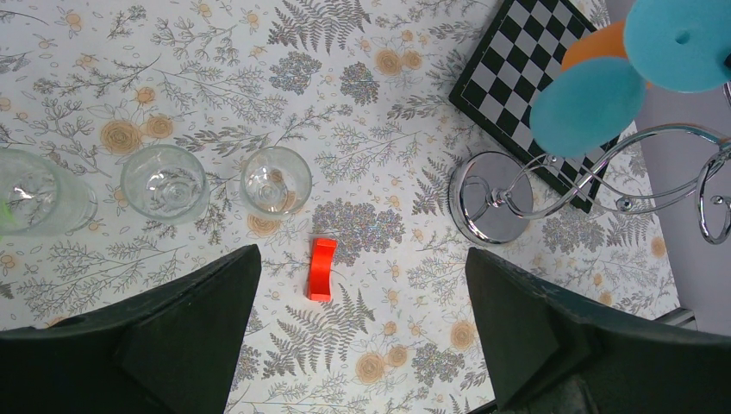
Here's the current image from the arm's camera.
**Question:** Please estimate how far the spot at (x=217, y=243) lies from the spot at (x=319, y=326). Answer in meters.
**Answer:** Around 0.161 m

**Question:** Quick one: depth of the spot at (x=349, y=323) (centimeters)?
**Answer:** Around 48.3 cm

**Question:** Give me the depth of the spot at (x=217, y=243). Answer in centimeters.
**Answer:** Around 43.7 cm

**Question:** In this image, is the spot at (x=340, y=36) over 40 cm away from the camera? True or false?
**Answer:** True

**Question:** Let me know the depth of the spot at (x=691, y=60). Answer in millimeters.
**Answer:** Around 232 mm

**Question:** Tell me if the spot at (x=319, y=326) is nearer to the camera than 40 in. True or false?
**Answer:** True

